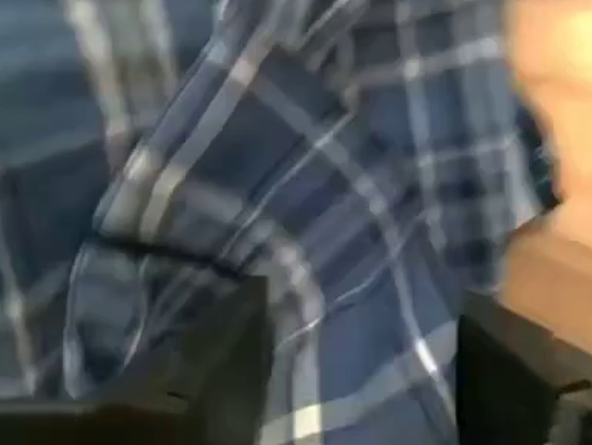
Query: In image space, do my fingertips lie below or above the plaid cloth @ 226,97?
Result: below
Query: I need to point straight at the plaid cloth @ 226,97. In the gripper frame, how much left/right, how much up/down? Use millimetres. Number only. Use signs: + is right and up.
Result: (-28, 41)
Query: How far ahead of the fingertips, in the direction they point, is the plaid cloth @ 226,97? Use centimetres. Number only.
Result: 1.8
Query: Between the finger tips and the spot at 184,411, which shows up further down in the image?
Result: the spot at 184,411
